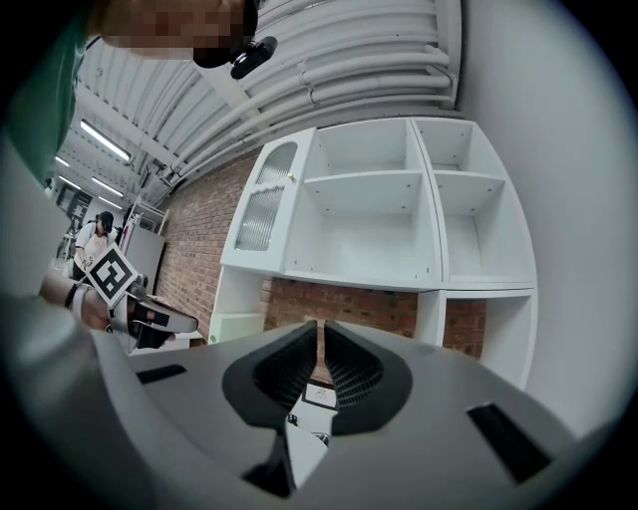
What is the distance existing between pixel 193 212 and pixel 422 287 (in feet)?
7.428

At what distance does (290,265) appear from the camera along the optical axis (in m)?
0.460

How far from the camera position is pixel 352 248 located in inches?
25.22

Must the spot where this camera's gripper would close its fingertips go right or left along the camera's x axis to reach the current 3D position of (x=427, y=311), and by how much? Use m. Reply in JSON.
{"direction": "right", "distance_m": 0.305}

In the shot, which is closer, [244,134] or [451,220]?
[451,220]

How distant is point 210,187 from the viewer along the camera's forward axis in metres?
1.546

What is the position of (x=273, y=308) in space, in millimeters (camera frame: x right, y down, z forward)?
(-258, 319, 766)

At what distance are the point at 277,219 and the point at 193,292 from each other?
1.253 m

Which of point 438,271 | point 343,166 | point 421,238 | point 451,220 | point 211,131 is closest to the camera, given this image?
point 438,271

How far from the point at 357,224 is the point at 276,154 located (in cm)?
50.7

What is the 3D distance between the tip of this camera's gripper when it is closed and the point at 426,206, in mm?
444

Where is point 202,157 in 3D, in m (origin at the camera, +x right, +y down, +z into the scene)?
(-1.523, -1.180, 1.463)

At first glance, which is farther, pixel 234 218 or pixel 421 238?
pixel 234 218

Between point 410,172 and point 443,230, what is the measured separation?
0.667 feet

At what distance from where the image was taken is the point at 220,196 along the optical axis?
1.358 meters

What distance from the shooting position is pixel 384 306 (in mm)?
589

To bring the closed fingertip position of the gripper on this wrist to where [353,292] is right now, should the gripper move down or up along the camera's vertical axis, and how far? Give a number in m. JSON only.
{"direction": "down", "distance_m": 0.139}

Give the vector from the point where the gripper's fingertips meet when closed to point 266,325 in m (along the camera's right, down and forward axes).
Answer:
(-0.292, 0.363, 0.643)

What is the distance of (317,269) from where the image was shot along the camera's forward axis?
0.647 metres

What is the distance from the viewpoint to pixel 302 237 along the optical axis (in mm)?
527

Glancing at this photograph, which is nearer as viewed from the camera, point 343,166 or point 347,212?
point 347,212

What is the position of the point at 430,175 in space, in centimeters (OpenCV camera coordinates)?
(32.1, -21.8, 36.3)

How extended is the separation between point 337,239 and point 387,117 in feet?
3.841

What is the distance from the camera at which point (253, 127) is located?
114.2cm

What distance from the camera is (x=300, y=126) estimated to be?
1171 mm

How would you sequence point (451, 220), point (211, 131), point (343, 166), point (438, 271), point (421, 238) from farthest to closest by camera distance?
point (211, 131) > point (343, 166) > point (451, 220) > point (421, 238) > point (438, 271)

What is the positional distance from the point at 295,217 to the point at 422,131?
0.656 metres
